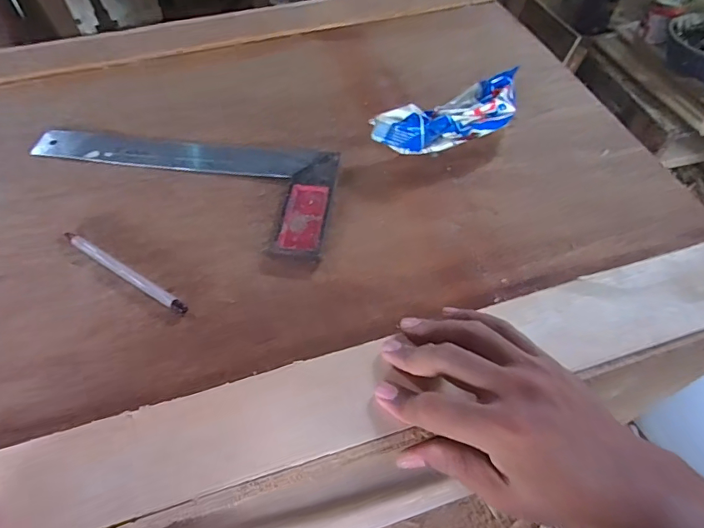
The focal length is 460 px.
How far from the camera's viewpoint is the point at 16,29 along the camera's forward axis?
1.959 m

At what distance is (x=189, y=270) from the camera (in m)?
0.380

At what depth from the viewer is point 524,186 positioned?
431 millimetres

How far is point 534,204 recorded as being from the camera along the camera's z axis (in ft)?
1.370

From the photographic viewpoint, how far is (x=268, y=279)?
14.59 inches

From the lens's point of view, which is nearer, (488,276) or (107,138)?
(488,276)

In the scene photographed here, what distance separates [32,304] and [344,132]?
1.022ft

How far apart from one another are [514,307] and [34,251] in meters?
0.390

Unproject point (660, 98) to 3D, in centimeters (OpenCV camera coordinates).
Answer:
(96.6, -51.8, 145.6)

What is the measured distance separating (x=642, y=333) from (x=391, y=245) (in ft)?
0.653

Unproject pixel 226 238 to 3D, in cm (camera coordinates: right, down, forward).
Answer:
(-10.8, -2.2, 39.8)

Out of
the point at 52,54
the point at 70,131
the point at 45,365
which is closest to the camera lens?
the point at 45,365

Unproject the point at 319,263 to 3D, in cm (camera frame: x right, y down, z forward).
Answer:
(-2.6, 0.0, 37.7)

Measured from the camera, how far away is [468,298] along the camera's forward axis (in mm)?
362

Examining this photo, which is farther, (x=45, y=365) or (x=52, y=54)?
(x=52, y=54)

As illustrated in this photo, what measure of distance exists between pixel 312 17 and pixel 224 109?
0.213 metres

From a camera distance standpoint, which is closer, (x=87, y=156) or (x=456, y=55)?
(x=87, y=156)

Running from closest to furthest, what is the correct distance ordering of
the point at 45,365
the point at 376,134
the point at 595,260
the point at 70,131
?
the point at 45,365 < the point at 595,260 < the point at 376,134 < the point at 70,131

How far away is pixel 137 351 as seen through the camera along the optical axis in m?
0.338

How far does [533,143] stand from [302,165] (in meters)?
0.228

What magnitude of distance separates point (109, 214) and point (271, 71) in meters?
0.248

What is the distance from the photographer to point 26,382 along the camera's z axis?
12.75 inches

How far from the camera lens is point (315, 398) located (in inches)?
12.36
